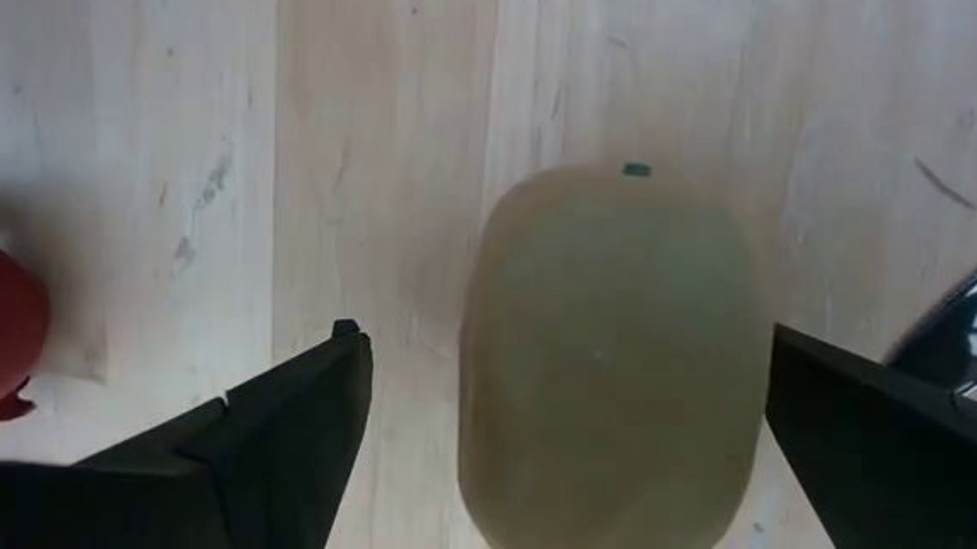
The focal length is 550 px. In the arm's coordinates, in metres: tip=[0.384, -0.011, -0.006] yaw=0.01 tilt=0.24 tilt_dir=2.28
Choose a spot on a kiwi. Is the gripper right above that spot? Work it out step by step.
Kiwi: at (609, 353)
Going straight down, the gripper lands at: (562, 343)
Offset right in the picture ~ 0.008 m
Offset up in the picture ~ 0.011 m
Picture right, in the arm's axes = (cos(yaw), sin(yaw)) = (cos(0.01), sin(0.01)) = (1.000, 0.010)
Picture up, in the arm's axes = (-sin(yaw), cos(yaw)) = (-0.010, 1.000)
Move = offset right * picture right + offset up * picture up = 0.008 * (1.000, 0.010) + 0.011 * (-0.010, 1.000) = (0.008, 0.011) m
Goal = tip + move = (0.384, -0.011) + (0.008, 0.011) = (0.392, 0.000) m
Distance to move = sqrt(0.008**2 + 0.011**2) = 0.014 m
Lined up (within 0.02 m)? 0.014 < 0.02, so yes
